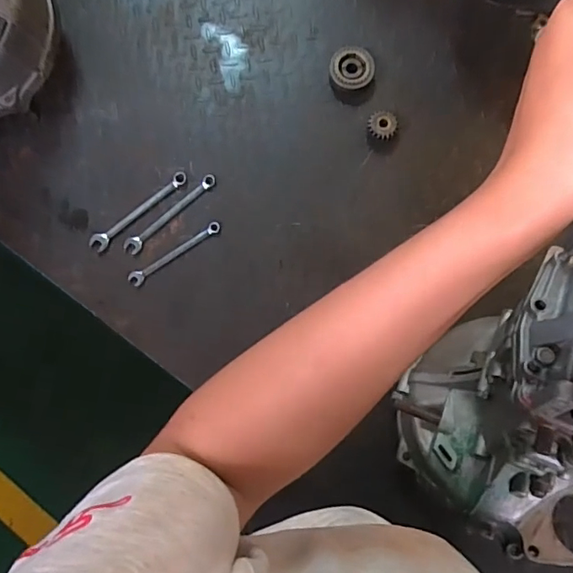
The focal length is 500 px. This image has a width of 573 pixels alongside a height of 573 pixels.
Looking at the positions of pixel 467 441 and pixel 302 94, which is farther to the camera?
pixel 302 94

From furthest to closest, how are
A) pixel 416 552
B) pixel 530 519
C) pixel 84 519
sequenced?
1. pixel 530 519
2. pixel 416 552
3. pixel 84 519

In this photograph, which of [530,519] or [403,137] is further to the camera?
[403,137]

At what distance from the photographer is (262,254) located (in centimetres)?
75.4

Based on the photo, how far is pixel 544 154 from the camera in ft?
0.681

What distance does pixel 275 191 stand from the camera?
766mm

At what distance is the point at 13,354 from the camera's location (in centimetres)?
130.2

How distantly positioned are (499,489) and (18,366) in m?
1.217

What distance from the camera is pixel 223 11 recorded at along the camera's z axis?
0.811 meters

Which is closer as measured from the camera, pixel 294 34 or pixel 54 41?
pixel 54 41

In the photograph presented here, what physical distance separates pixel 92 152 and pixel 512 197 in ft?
2.315

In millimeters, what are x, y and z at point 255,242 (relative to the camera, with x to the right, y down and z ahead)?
(-47, -67, 755)

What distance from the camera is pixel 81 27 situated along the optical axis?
808 mm

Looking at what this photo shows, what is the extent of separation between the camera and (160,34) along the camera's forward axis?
2.645 feet

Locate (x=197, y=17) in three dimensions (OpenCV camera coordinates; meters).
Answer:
(-0.145, -0.440, 0.809)

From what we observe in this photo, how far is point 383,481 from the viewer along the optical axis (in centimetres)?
69.0

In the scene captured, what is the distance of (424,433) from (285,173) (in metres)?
0.429

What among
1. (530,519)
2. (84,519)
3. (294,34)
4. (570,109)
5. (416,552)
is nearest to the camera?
(570,109)

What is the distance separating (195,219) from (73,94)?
0.920 ft

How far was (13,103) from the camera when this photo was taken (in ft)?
2.375

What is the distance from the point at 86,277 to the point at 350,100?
489 mm

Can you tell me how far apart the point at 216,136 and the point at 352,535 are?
0.610 m

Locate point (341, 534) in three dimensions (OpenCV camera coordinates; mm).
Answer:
(40, 179, 356)
